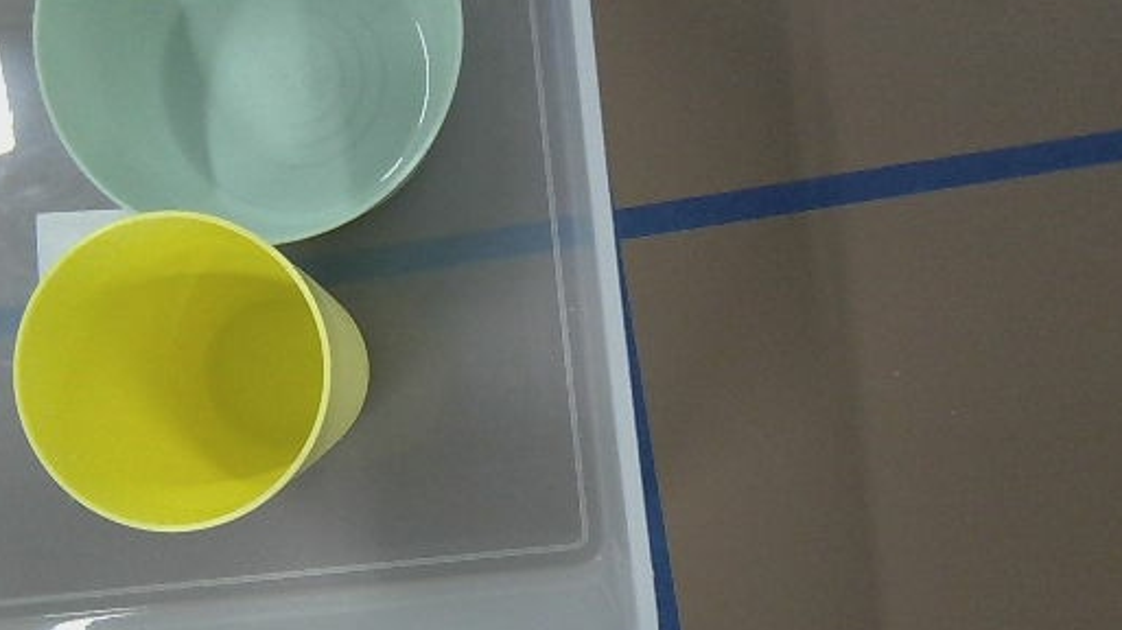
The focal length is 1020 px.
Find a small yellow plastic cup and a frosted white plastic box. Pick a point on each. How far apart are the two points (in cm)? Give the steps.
Small yellow plastic cup: pixel (187, 372), depth ≈ 31.4 cm
Frosted white plastic box: pixel (456, 563), depth ≈ 32.4 cm
Gap across the image ≈ 10.2 cm
Depth gap = 32.4 − 31.4 = 1.0 cm
Total distance = √(gap across the image² + depth gap²) = √(10.2² + 1.0²) = 10.2 cm
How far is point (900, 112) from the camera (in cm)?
32.4
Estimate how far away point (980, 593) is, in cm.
32.2
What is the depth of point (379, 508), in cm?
32.5
